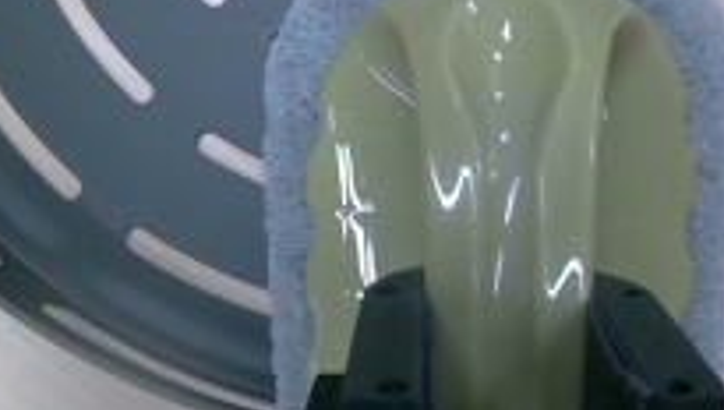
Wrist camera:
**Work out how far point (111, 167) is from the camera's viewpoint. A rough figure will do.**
Roughly 271 mm from the viewpoint.

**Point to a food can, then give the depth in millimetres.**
There isn't a food can in this view.

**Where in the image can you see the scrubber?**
(499, 132)

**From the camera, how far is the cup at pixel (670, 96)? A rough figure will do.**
I can't spot any cup.

